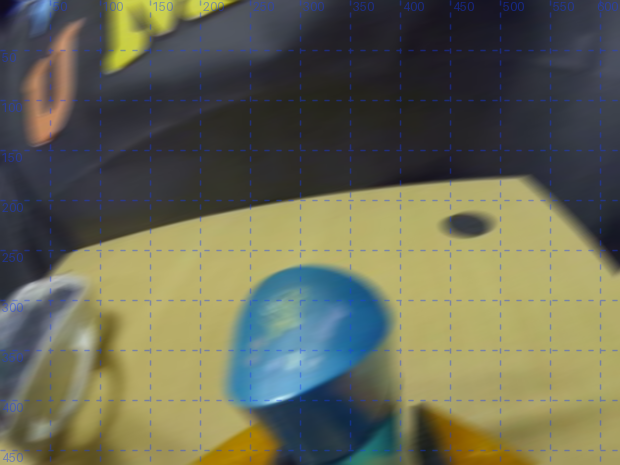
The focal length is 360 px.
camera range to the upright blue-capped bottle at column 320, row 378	7 centimeters.
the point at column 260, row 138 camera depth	64 centimeters.
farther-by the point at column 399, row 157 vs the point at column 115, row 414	34 centimeters.
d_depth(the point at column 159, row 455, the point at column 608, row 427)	7 centimeters.
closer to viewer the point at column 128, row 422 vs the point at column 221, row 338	The point at column 128, row 422.
